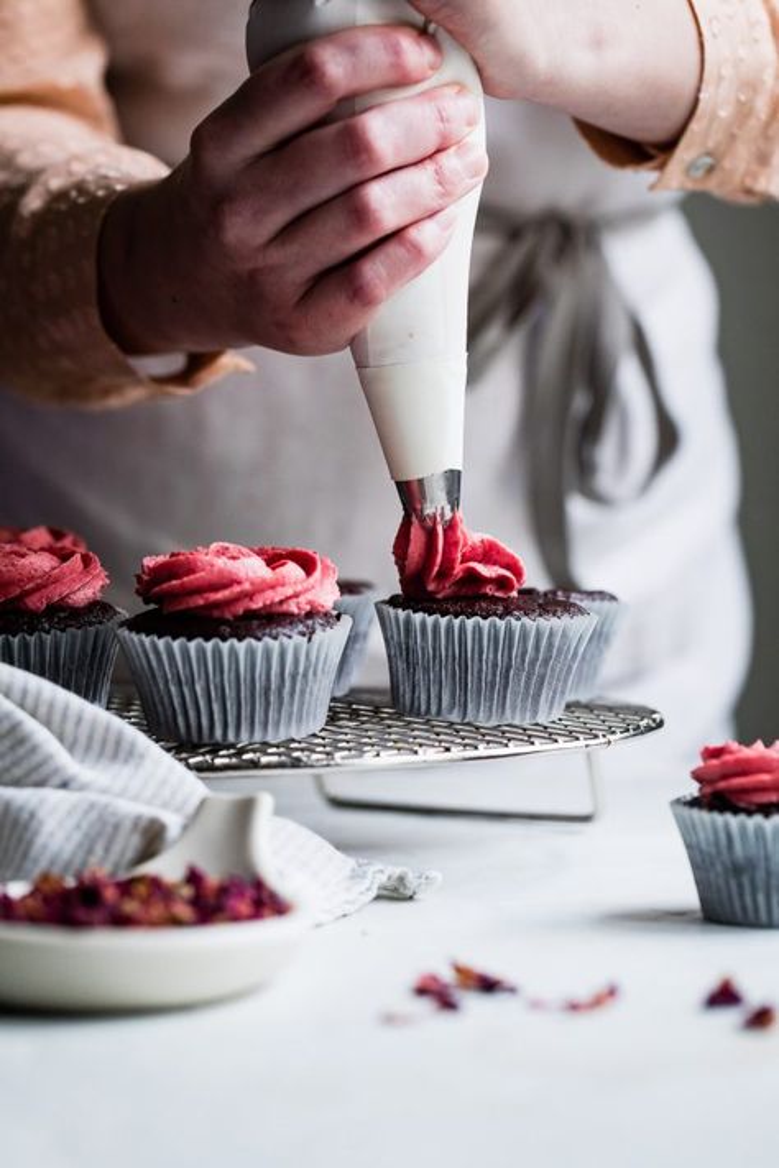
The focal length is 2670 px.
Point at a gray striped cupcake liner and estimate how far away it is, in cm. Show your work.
Position in the image: (235, 685)
Edges: (137, 687), (334, 682)
Size in the image = sqrt((334 - 137)^2 + (687 - 682)^2) = 197 px
Real size ≈ 6.1 cm
Distance = focal length * real size / size in the image = 2670 * 6.1 / 197 = 82.7 cm
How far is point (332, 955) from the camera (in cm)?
67.9
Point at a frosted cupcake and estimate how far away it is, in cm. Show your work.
Position in the image: (235, 643)
Edges: (129, 664), (350, 621)
Size in the image = sqrt((350 - 129)^2 + (664 - 621)^2) = 225 px
Real size ≈ 6.9 cm
Distance = focal length * real size / size in the image = 2670 * 6.9 / 225 = 81.9 cm
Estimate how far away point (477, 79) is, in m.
0.746
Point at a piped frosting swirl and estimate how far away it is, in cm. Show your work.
Position in the image: (239, 582)
Edges: (137, 580), (336, 582)
Size in the image = sqrt((336 - 137)^2 + (582 - 580)^2) = 199 px
Real size ≈ 6.1 cm
Distance = focal length * real size / size in the image = 2670 * 6.1 / 199 = 81.8 cm
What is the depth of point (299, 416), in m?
1.037
